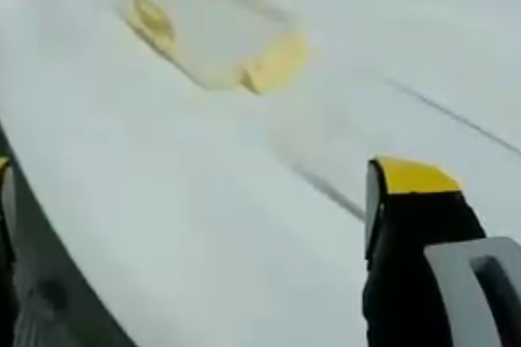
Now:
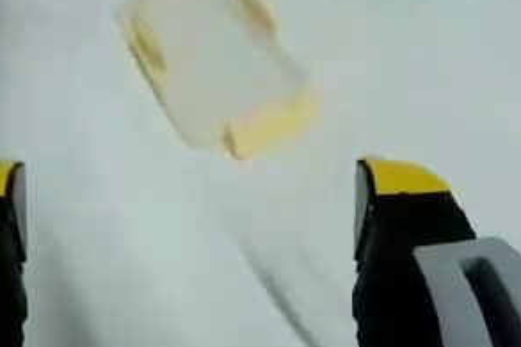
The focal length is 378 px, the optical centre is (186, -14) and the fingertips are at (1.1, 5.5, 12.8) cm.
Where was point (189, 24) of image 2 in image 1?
[181, 0]
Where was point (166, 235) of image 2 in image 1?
[211, 166]
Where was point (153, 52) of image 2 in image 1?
[160, 23]
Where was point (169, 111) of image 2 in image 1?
[183, 67]
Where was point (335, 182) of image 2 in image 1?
[348, 98]
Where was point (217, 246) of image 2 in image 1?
[260, 164]
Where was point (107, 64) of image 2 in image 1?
[117, 44]
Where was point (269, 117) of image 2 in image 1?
[276, 58]
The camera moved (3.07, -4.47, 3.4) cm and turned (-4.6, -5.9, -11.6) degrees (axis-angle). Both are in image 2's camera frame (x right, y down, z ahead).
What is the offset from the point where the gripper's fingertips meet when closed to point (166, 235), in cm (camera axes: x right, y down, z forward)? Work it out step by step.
Same point in image 1: (211, 166)
Lens distortion: too large to triangulate
Depth: about 17.7 cm
Right of the camera: about -1.1 cm
Down from the camera: about 13.9 cm
Offset = (right, down, depth) - fingertips = (-1.1, 13.9, 17.7) - (1.1, 5.5, 12.8) = (-2.2, 8.4, 4.9) cm
Between the fingers? no
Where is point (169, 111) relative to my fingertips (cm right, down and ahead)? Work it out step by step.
Same point in image 1: (183, 67)
Lens distortion: small
Without the rotation = (183, 67) rotated by (4.6, 5.9, 11.6) degrees = (209, 38)
Shift in y = 38 - 111 = -73 px
Pixels from centre = 38 - (-14) = 52 px
Depth = (focal length * move down - pixels from centre * move ahead) / shift = (378 * (-4.47) - 52 * 3.4) / (-73) = (-1689.66 - 176.8) / (-73) = -1866.46 / (-73) = 25.6 cm
Right of the camera: about -1.2 cm
Down from the camera: about 8.8 cm
Offset = (right, down, depth) - fingertips = (-1.2, 8.8, 25.6) - (1.1, 5.5, 12.8) = (-2.3, 3.3, 12.8) cm
Between the fingers? no
